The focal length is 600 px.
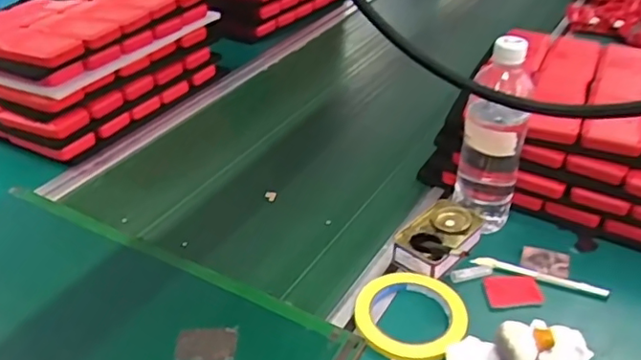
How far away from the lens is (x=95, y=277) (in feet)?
2.072

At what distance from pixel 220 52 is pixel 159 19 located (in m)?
0.165

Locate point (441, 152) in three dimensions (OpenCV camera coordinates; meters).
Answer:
(0.152, -0.034, 0.747)

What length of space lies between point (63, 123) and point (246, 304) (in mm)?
480

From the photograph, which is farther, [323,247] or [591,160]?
[323,247]

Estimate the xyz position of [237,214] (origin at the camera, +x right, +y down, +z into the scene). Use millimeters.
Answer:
(-115, 49, 829)

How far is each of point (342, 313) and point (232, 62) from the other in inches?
31.43

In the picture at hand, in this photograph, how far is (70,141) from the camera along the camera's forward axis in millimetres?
907

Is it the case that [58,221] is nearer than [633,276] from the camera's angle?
No

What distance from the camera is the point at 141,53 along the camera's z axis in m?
1.060

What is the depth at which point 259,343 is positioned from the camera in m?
0.555

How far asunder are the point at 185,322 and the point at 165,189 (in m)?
0.359

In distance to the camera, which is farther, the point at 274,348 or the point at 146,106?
the point at 146,106

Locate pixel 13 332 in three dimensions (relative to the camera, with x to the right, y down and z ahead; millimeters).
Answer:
(-299, 149, 581)

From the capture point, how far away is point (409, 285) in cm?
61.2

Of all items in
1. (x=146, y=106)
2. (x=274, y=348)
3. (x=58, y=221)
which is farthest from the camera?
(x=146, y=106)

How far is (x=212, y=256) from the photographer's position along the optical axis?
0.842m

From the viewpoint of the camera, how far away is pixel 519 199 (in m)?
0.705

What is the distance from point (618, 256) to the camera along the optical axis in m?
0.656

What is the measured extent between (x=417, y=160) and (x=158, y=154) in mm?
369

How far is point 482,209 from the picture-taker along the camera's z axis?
26.96 inches

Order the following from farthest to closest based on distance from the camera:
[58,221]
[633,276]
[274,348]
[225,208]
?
[225,208]
[58,221]
[633,276]
[274,348]

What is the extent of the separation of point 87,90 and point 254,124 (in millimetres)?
317
